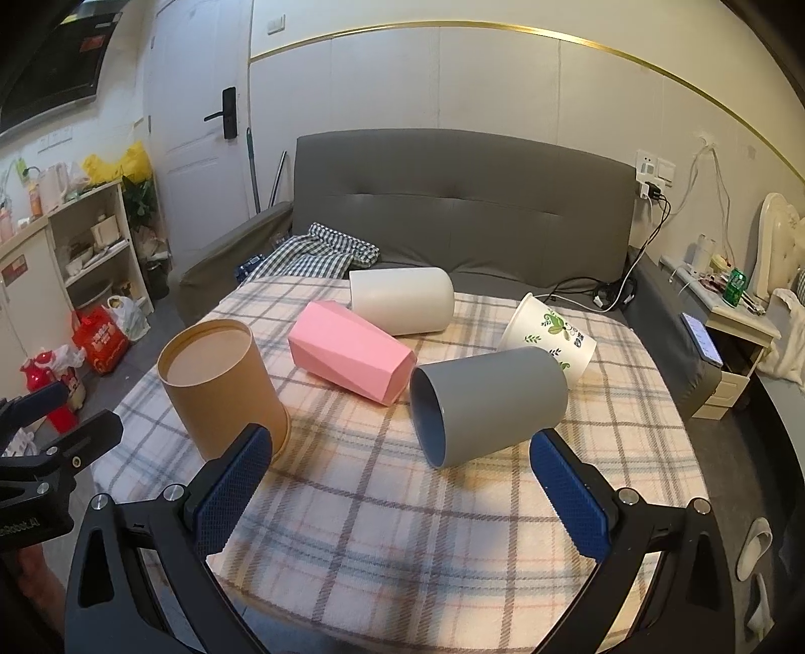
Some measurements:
Query: If the frame were rotated by two half-turns, where would the pink faceted cup at x=352, y=357 sit relative to the grey cup at x=488, y=403, left or right?
Result: left
Query: If a card slides sideways across the lens and the grey cup at x=488, y=403 is still visible after the pink faceted cup at x=352, y=357 is hidden, which side did the card come from, right or left?
Result: left
Query: To centre the leaf-printed paper cup at x=551, y=335 in a zoomed-in view, which direction should the image itself be dragged, right or left?
Result: left
Query: Would tapping the leaf-printed paper cup at x=551, y=335 from the left move it closer to the middle of the image?
Result: no
